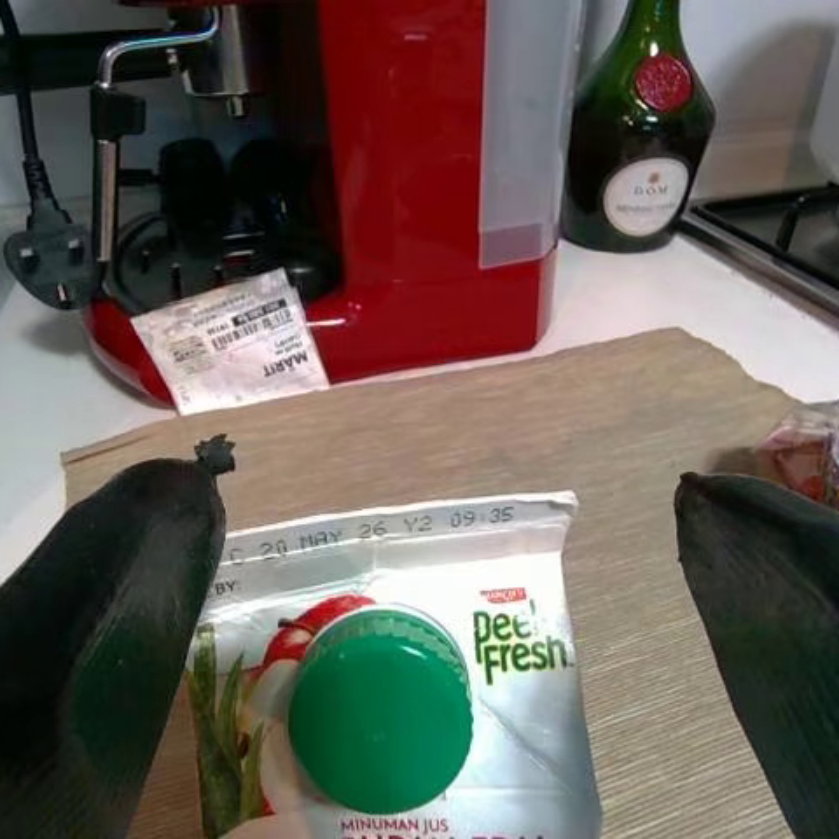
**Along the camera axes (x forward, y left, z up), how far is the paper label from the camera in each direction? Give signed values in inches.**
(13.3, 2.9, 1.4)

